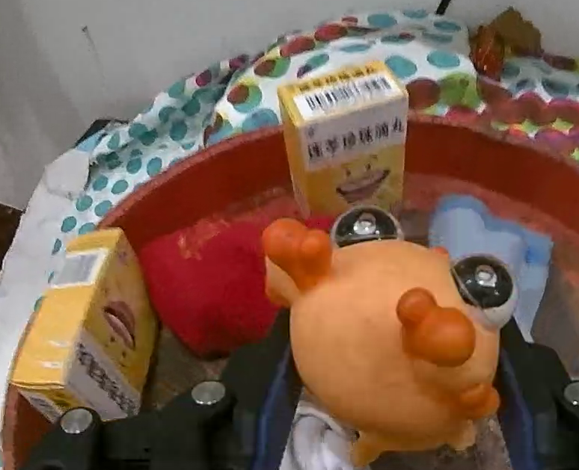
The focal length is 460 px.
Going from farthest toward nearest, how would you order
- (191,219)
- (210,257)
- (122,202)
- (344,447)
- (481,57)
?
1. (481,57)
2. (191,219)
3. (122,202)
4. (210,257)
5. (344,447)

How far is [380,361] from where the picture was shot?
3.27 inches

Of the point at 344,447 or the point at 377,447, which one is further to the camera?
the point at 344,447

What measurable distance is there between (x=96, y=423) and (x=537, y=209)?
0.238m

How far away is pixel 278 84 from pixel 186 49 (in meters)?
0.224

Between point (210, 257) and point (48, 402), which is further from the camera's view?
point (210, 257)

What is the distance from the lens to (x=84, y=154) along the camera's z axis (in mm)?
530

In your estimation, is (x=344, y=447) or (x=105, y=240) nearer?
(x=344, y=447)

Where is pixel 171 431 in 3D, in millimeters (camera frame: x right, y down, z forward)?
(-21, 33, 71)

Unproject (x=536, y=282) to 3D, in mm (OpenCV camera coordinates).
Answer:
(113, 24, 191)

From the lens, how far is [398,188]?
0.227 meters

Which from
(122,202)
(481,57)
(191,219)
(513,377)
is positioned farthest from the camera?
(481,57)

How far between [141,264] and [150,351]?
4.2 centimetres

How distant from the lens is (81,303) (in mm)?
172

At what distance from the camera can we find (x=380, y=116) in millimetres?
186

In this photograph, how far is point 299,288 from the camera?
0.096 m

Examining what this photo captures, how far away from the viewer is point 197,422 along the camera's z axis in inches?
2.90

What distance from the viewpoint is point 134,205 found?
237 mm

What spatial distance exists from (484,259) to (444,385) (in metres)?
0.031

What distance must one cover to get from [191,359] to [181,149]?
0.346m

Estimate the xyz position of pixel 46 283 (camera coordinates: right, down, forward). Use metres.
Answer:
(-0.274, 0.059, 0.460)

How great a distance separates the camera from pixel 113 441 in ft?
0.250

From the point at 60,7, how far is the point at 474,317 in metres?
0.631
